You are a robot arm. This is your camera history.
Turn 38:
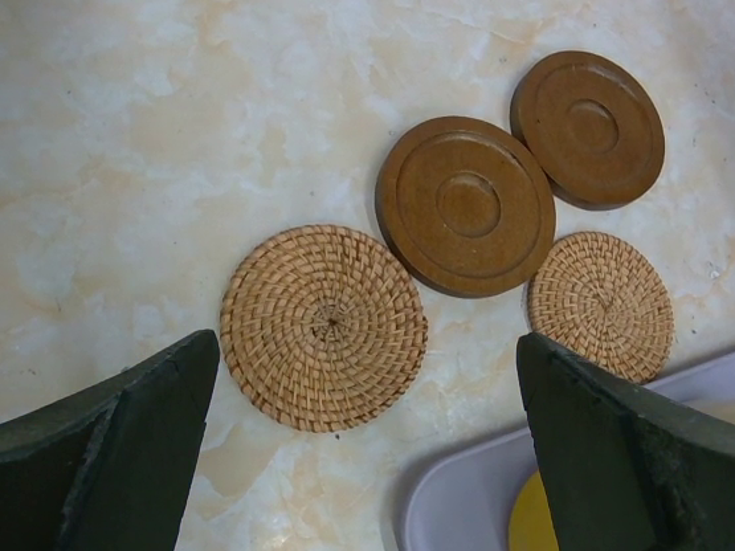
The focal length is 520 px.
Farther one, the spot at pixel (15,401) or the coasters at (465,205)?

coasters at (465,205)

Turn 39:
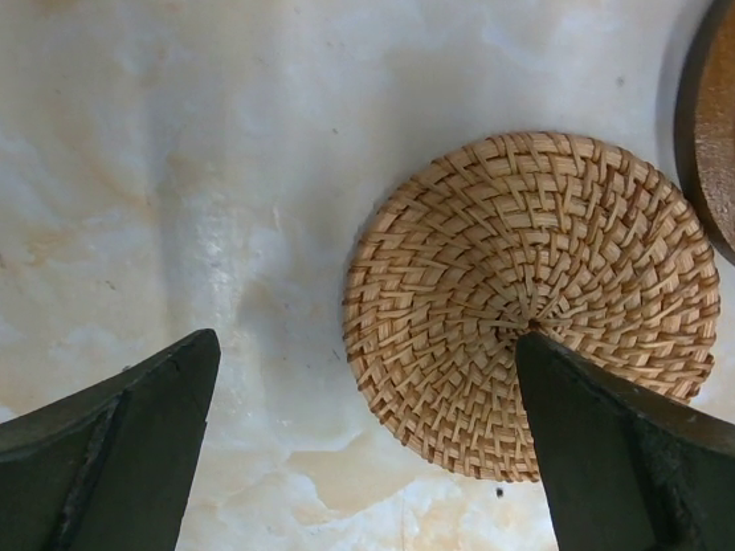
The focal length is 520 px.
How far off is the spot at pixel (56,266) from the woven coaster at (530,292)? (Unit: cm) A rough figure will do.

15

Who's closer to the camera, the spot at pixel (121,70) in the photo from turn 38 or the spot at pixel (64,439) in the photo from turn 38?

spot at pixel (64,439) in the photo from turn 38

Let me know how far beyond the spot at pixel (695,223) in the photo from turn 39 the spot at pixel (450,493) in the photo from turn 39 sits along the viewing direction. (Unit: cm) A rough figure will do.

3

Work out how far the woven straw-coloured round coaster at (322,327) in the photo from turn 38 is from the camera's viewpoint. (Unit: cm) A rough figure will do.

27

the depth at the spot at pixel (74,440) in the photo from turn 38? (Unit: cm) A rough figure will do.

8

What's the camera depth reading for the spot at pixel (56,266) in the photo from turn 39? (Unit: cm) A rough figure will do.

16

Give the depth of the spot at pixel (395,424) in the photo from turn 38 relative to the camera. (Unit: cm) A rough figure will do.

27

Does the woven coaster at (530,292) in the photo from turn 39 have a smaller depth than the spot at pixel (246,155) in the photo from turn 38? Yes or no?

yes

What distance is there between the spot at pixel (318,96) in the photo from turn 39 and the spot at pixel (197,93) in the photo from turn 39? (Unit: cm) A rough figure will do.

3

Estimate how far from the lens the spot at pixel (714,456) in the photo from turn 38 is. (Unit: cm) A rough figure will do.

6

